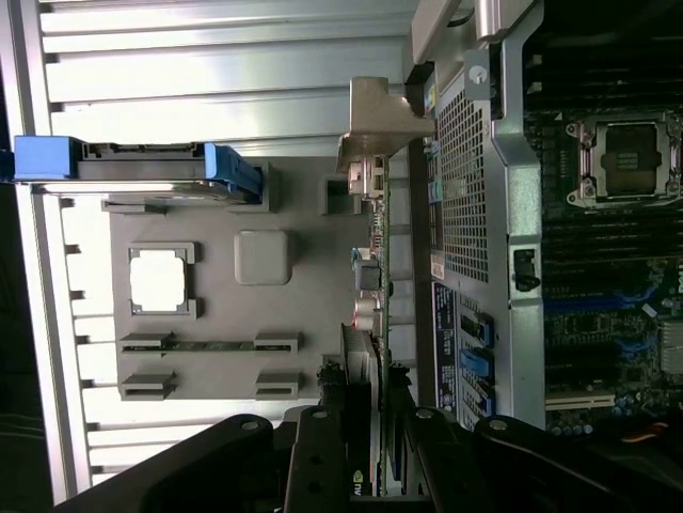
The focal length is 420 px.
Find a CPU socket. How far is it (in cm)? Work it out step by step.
Position in the image: (630, 154)
Endpoints: (623, 115), (624, 207)
Span in pixels = sqrt((624 - 623)^2 + (207 - 115)^2) = 92 px
Physical span ≈ 7.4 cm
Depth = focal length * physical span / span in pixels = 420 * 7.4 / 92 = 33.8 cm
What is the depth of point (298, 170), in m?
0.352
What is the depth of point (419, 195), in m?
0.344
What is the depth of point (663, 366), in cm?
35.5
